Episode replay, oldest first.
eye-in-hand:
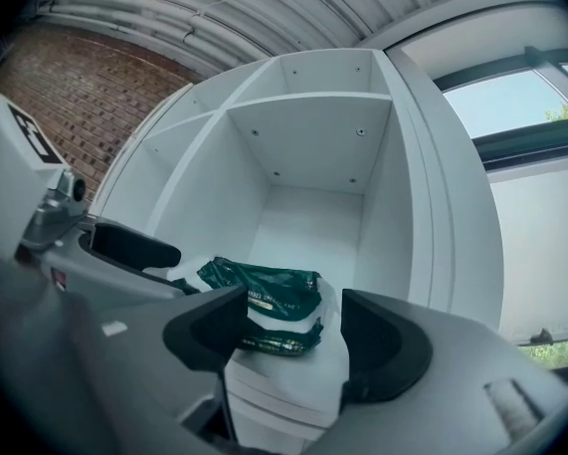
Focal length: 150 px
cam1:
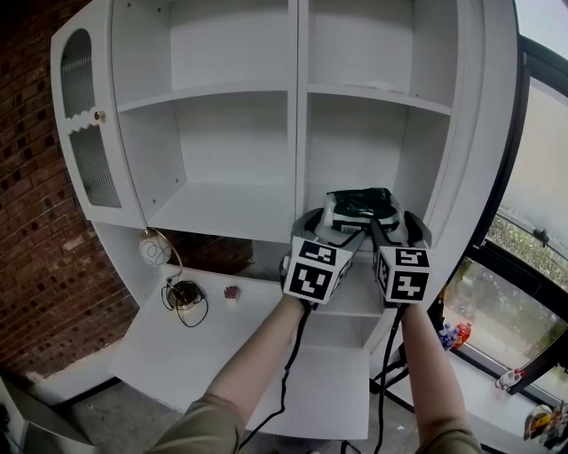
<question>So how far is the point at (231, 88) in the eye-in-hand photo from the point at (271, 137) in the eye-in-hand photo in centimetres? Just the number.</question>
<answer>42.4</answer>
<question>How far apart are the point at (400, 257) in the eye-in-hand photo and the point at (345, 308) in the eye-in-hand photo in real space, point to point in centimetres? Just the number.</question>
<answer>5.7</answer>
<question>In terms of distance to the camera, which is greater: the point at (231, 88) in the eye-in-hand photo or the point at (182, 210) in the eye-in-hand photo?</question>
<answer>point at (231, 88) in the eye-in-hand photo</answer>
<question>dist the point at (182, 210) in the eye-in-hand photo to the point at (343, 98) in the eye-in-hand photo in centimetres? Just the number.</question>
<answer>26.0</answer>
